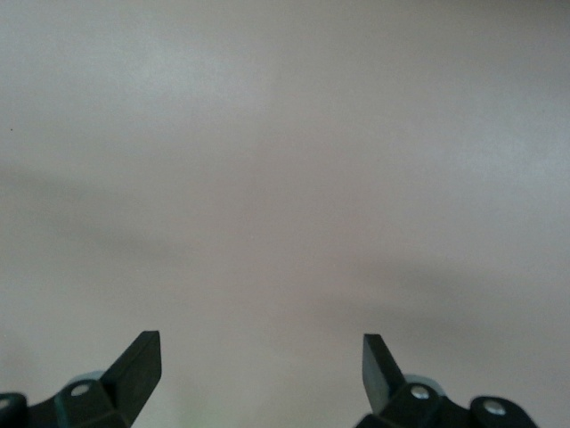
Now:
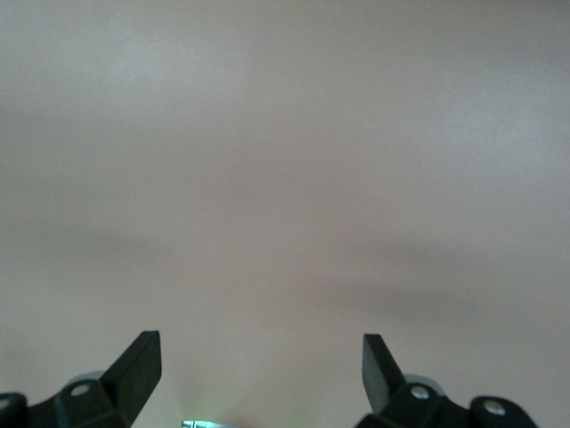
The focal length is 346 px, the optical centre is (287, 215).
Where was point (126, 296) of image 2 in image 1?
[133, 307]
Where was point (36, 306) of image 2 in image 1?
[41, 311]
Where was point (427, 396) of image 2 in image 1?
on the gripper
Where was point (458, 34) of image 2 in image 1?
[493, 56]
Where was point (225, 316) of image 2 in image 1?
[233, 336]
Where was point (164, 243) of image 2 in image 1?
[175, 255]
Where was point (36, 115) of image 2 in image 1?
[56, 118]
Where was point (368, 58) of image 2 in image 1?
[397, 76]
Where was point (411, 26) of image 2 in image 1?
[443, 46]
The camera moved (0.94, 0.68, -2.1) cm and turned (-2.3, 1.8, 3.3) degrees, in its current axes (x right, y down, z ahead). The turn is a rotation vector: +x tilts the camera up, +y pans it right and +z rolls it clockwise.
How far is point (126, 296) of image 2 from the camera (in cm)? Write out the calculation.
Match in image 1: (133, 307)
Lens distortion: small
With the camera's turn undone = (133, 307) rotated by (2.3, -1.8, -3.3) degrees = (127, 303)
Disparity in y = 303 - 296 = 7 px, too small to triangulate
Estimated depth ~ 58.9 cm
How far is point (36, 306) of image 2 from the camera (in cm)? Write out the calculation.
Match in image 1: (41, 311)
Lens distortion: small
With the camera's turn undone = (41, 311) rotated by (2.3, -1.8, -3.3) degrees = (33, 313)
Disparity in y = 313 - 306 = 7 px, too small to triangulate
Estimated depth ~ 59.6 cm
